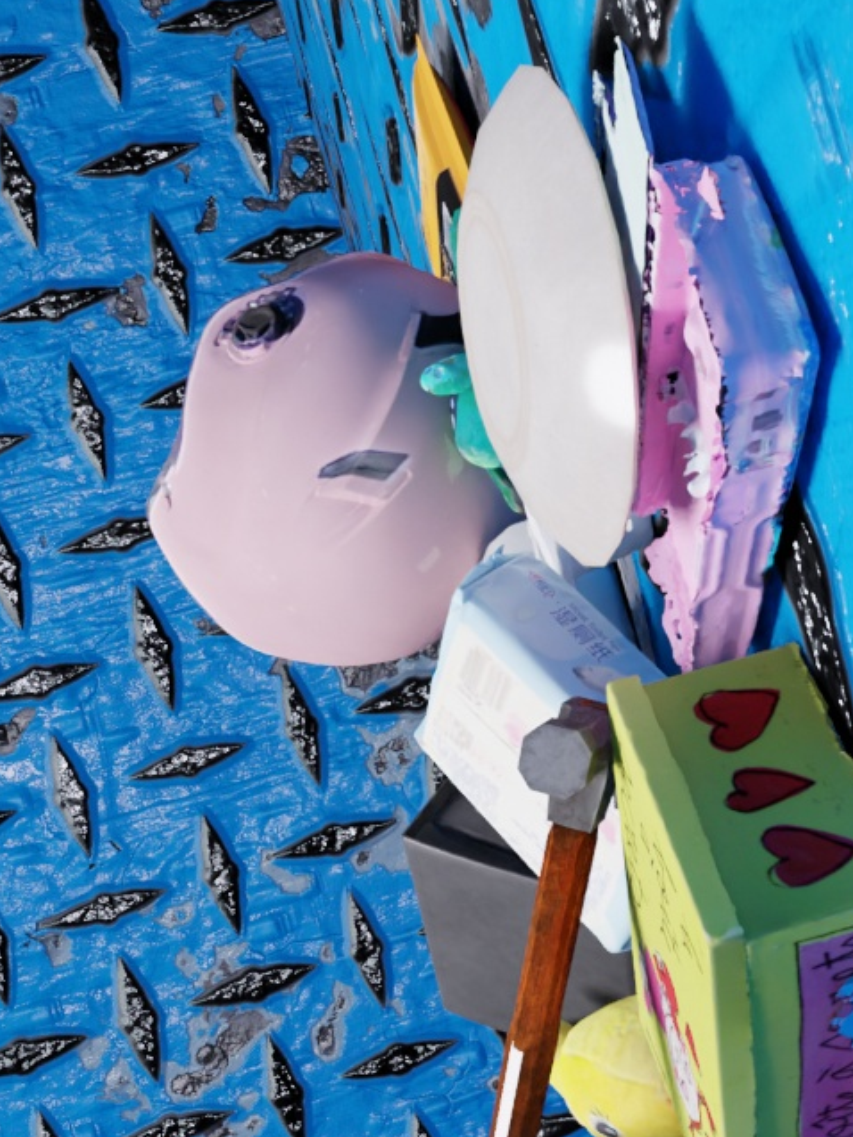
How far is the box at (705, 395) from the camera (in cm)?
57.3
